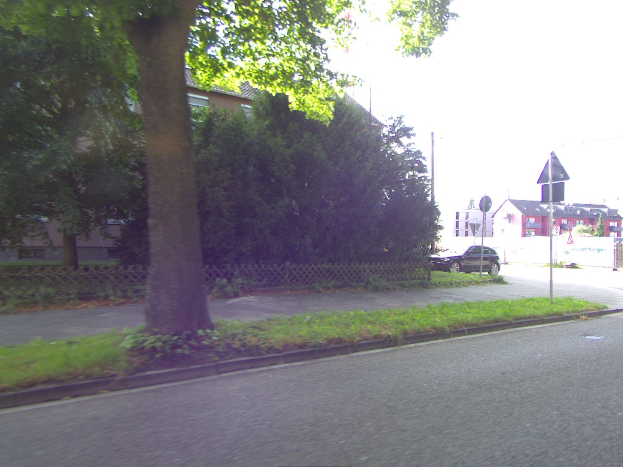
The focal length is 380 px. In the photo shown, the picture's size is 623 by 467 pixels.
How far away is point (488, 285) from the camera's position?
1200cm

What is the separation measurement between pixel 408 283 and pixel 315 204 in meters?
3.66

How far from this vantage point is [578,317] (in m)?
7.83

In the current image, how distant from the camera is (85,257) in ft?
61.5

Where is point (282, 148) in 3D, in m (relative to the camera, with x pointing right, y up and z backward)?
(-0.89, 2.50, -11.75)

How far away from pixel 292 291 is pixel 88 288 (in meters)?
4.68

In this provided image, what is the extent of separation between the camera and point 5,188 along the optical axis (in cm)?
869

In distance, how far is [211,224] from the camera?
10.2 metres

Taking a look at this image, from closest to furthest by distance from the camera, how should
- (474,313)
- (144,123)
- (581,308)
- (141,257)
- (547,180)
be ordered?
(144,123) < (474,313) < (581,308) < (547,180) < (141,257)

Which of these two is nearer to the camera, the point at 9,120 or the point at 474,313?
the point at 474,313

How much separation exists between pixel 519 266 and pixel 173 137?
24.3 m

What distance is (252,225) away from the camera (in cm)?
1075

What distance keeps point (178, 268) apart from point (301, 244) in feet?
21.5

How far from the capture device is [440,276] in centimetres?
1325

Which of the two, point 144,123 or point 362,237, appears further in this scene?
point 362,237

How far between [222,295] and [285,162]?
15.5 ft

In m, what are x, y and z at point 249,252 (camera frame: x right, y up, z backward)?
(-1.76, -0.52, -10.89)

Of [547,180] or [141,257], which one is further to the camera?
[141,257]

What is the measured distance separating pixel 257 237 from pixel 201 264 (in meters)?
5.93

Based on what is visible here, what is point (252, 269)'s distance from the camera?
951cm

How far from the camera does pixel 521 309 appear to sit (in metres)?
7.75

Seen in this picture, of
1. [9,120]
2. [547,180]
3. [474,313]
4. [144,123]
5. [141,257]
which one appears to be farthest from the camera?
[9,120]

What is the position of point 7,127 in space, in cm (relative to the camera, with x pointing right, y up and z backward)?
(-976, 329, -1254)
